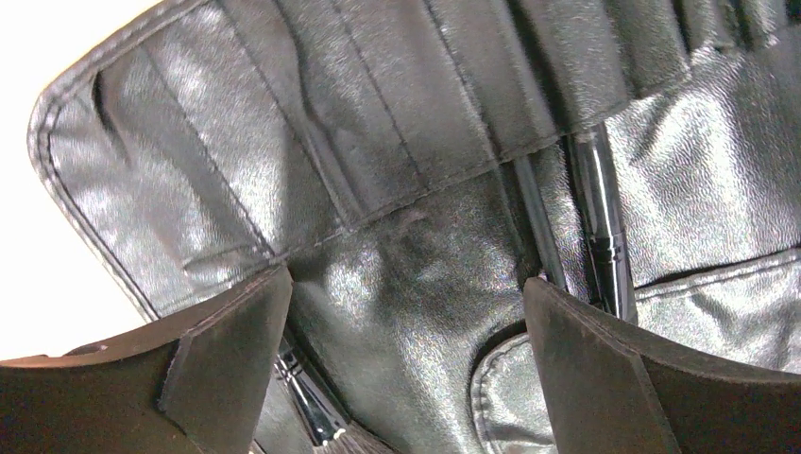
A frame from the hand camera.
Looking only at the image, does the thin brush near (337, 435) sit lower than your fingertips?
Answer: Yes.
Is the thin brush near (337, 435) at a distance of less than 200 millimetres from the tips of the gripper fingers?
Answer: Yes.
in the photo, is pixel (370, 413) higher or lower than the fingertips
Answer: Lower.
